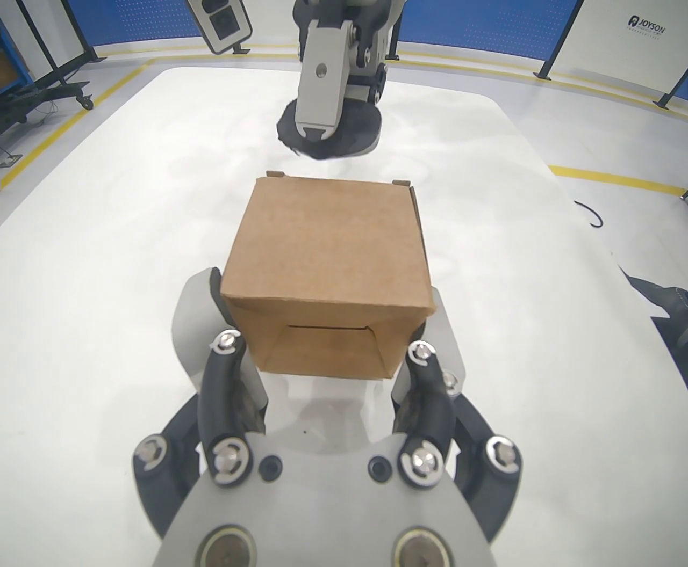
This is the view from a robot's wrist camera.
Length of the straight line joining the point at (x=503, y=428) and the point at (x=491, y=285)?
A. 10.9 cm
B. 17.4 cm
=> A
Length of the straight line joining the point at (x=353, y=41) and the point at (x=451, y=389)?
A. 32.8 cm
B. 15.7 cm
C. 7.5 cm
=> B
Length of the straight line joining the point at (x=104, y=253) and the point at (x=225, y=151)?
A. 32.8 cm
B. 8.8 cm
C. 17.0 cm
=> C
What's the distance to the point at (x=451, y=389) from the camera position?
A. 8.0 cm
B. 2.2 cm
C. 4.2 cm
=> A
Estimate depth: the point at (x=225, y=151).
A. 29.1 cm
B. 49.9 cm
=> A
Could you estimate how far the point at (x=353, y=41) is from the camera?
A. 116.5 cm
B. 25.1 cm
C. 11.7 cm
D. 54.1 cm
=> C
